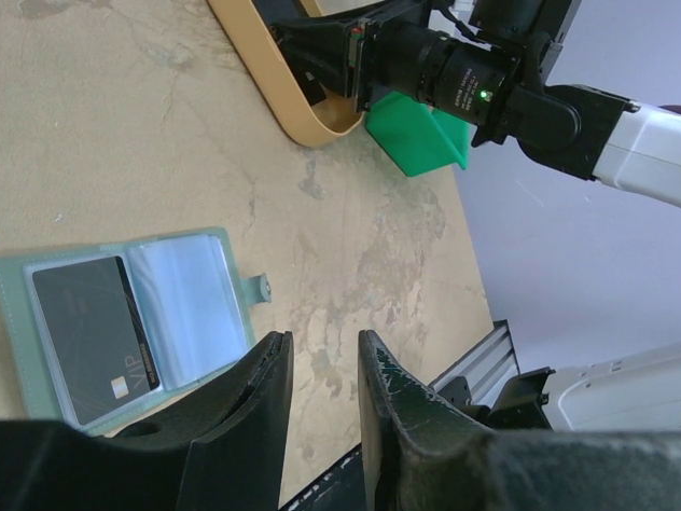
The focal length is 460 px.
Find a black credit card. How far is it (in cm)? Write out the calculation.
Position in the image: (85, 299)
Edge pixels: (75, 264), (119, 406)
Size in pixels = √((119 - 75)² + (406 - 264)²) = 149 px
Physical size ≈ 8.4 cm
Distance = focal length · physical size / size in pixels = 460 · 8.4 / 149 = 25.9 cm
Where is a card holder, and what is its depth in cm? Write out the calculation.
Position in the image: (181, 288)
Edge pixels: (13, 351), (248, 317)
Size in pixels = √((248 - 13)² + (351 - 317)²) = 237 px
Physical size ≈ 15.0 cm
Distance = focal length · physical size / size in pixels = 460 · 15.0 / 237 = 29.1 cm
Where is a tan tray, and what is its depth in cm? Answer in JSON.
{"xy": [314, 124], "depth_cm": 41.3}
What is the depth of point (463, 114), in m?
0.370
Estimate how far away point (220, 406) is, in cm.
8.3
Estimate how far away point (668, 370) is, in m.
0.355
